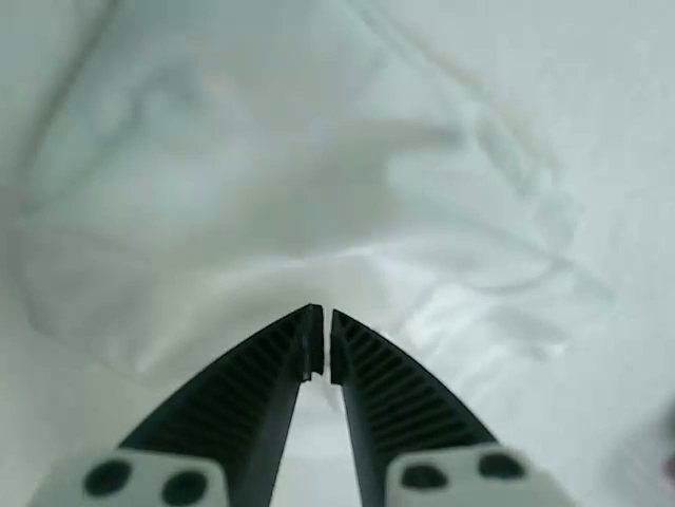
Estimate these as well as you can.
From this vantage point, how far off is the surface at (377, 231)?
a) 8.9 centimetres b) 18.2 centimetres c) 4.4 centimetres d) 2.1 centimetres
b)
Let me know whether the surface at (135, 56) is farther from the camera than 35 centimetres.
a) Yes b) No
b)
Guess how far the surface at (594, 117) is from the lens.
a) 43.0 centimetres b) 17.0 centimetres c) 68.5 centimetres d) 27.0 centimetres
b)
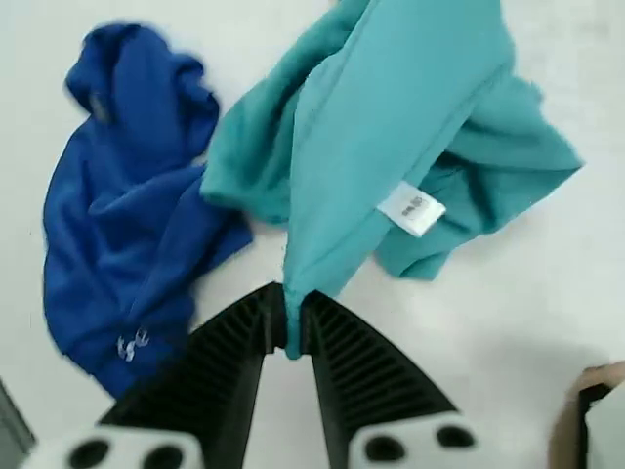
From this vantage point, how far off is the surface at (172, 182)?
a) 57.2 centimetres b) 28.3 centimetres
b)
Let me know whether the surface at (233, 98) is farther from the camera than 45 centimetres.
a) Yes b) No
b)
Guess how far the surface at (127, 188) is from the lens.
a) 30.6 centimetres b) 7.6 centimetres c) 3.8 centimetres d) 15.3 centimetres
a)
